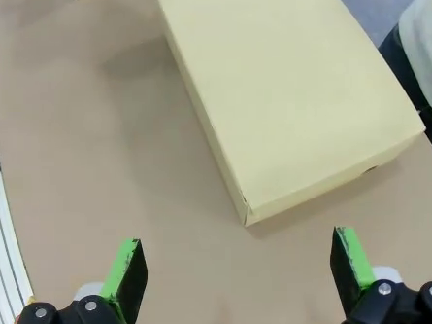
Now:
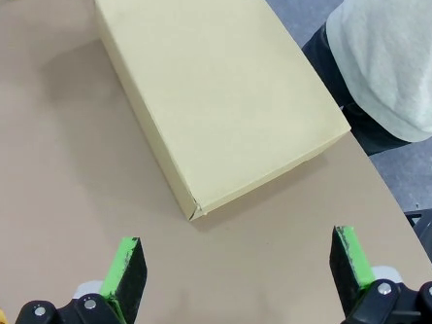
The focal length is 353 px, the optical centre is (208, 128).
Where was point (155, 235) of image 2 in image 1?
[206, 240]
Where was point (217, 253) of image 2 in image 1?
[273, 264]
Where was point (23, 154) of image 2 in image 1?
[78, 148]
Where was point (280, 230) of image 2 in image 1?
hidden
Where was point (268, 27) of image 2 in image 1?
[335, 19]
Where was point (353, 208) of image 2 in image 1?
[426, 223]
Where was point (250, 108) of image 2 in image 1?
[314, 103]
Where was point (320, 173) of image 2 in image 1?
[392, 182]
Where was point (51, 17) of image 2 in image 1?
[115, 14]
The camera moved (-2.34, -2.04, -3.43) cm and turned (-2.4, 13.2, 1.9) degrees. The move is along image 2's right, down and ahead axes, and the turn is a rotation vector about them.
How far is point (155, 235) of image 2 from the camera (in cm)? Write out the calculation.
Same point in image 1: (206, 240)
Lens distortion: too large to triangulate
Estimated depth ≈ 45.3 cm
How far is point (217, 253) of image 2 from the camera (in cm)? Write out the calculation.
Same point in image 1: (273, 264)
Lens distortion: too large to triangulate
Estimated depth ≈ 45.5 cm
